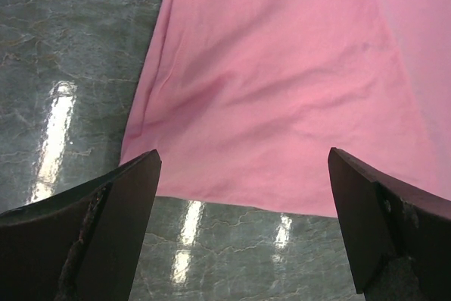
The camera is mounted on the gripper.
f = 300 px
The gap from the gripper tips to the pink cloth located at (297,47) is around 16.6 cm.
